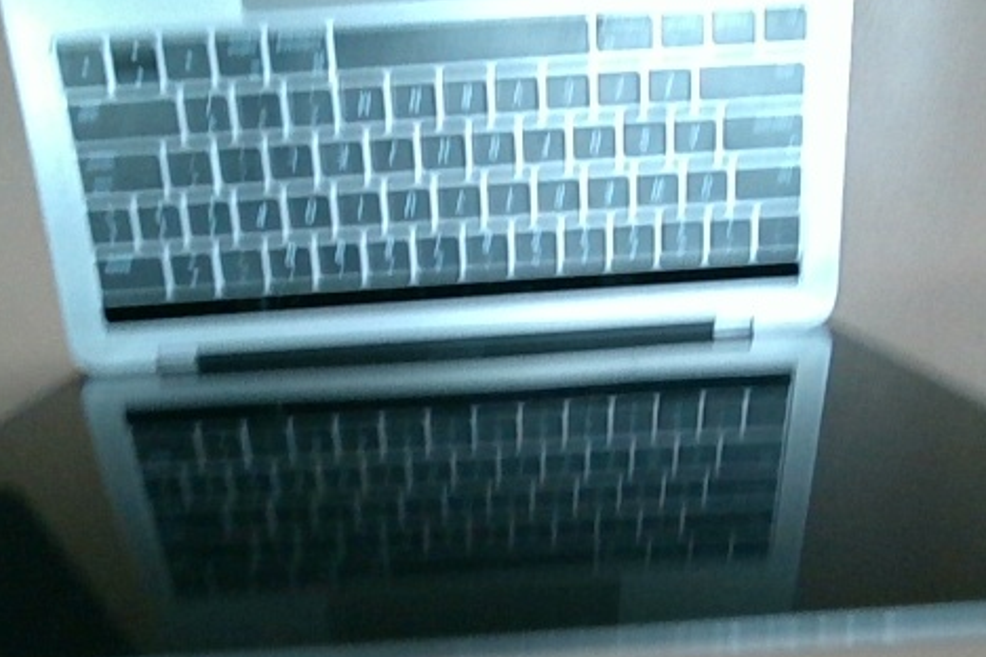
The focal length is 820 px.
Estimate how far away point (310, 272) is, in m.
0.31
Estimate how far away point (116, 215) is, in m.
0.31
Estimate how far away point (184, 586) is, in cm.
16.7
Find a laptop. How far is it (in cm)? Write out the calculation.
Location: (321, 129)
Edge pixels: (30, 143), (843, 143)
Apparent size = 843 − 30 = 813 px
True size ≈ 30.3 cm
Distance from the camera = focal length × true size / apparent size = 820 × 30.3 / 813 = 30.6 cm
